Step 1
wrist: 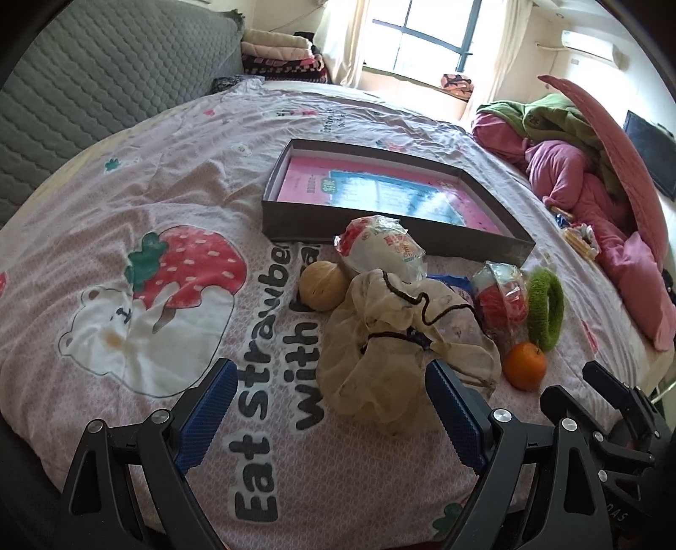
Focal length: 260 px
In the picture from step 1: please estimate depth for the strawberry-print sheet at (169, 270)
The camera's distance to the strawberry-print sheet at (169, 270) comes out to 17.4 centimeters.
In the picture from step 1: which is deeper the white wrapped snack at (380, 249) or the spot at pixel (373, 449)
Seen from the camera, of the white wrapped snack at (380, 249) and the spot at pixel (373, 449) the further one is the white wrapped snack at (380, 249).
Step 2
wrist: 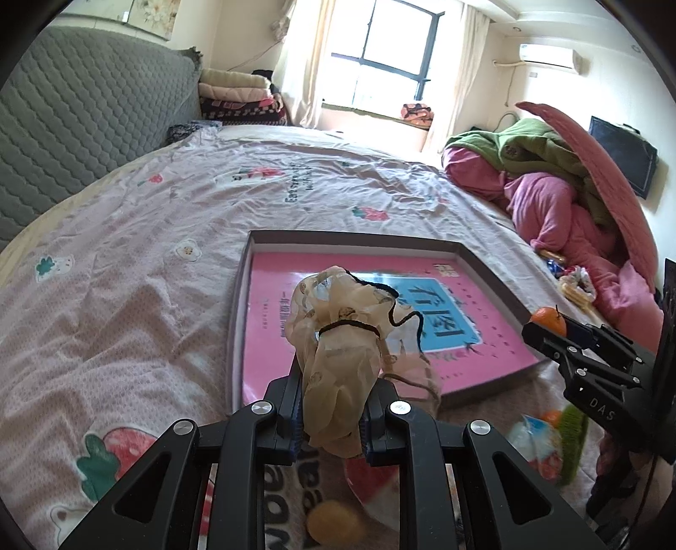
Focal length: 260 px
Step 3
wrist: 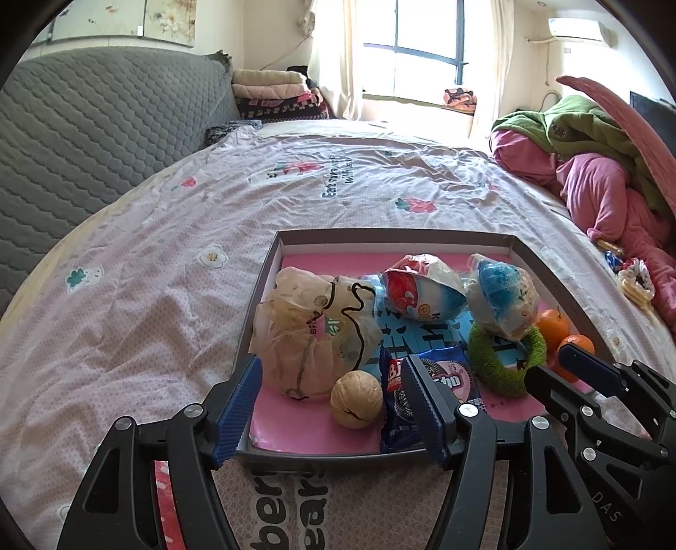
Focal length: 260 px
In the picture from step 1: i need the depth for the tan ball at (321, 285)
The camera depth at the tan ball at (321, 285) is 17.1 centimeters.
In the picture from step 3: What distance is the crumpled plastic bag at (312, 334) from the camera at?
The picture puts the crumpled plastic bag at (312, 334) at a depth of 15.8 centimeters.
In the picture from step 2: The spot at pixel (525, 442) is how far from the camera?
The camera's distance to the spot at pixel (525, 442) comes out to 12.5 centimeters.
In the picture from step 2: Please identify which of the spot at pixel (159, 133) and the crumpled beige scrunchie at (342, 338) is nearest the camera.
Comparing how far the spot at pixel (159, 133) and the crumpled beige scrunchie at (342, 338) are from the camera, the nearer is the crumpled beige scrunchie at (342, 338).
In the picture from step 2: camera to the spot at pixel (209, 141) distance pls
Relative to the camera, the spot at pixel (209, 141) sits at a depth of 73.2 centimeters.
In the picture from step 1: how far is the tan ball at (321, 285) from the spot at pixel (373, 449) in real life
Straight-line distance, the spot at pixel (373, 449) to the tan ball at (321, 285): 10.6 centimeters.
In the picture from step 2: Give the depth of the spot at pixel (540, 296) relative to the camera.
The depth of the spot at pixel (540, 296) is 35.3 centimeters.
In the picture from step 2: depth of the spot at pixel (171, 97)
Measured from the camera, the spot at pixel (171, 97) is 82.4 centimeters away.
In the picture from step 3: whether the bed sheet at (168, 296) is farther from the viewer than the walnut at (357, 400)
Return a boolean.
true
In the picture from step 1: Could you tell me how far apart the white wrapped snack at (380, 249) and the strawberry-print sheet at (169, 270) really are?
Measured in 3D, the distance from the white wrapped snack at (380, 249) to the strawberry-print sheet at (169, 270) is 15.8 centimeters.
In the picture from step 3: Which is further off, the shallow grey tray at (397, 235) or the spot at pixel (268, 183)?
From the camera's viewpoint, the farther of the shallow grey tray at (397, 235) and the spot at pixel (268, 183) is the spot at pixel (268, 183).
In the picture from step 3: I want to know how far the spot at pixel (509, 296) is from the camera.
The spot at pixel (509, 296) appears at a camera distance of 13.6 centimeters.
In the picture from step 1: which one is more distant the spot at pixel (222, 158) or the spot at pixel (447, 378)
Of the pair the spot at pixel (222, 158) and the spot at pixel (447, 378), the one farther out is the spot at pixel (222, 158).
